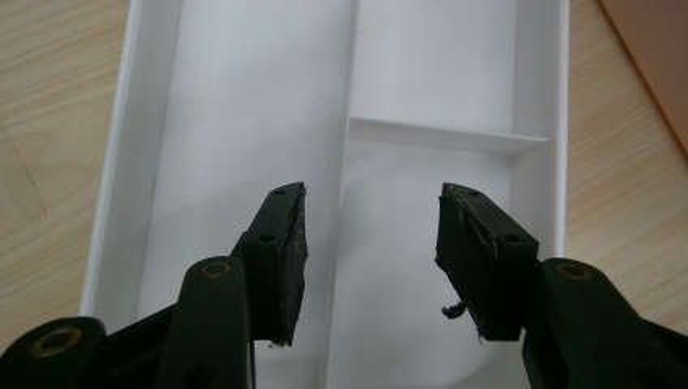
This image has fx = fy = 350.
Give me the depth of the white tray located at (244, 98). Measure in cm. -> ~14.9 cm
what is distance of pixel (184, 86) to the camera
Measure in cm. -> ~14.8 cm
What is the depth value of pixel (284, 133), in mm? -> ~149 mm
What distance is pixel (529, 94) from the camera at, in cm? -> ~15.6 cm
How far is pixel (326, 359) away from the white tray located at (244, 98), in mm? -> ~111 mm
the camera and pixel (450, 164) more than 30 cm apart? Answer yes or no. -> no
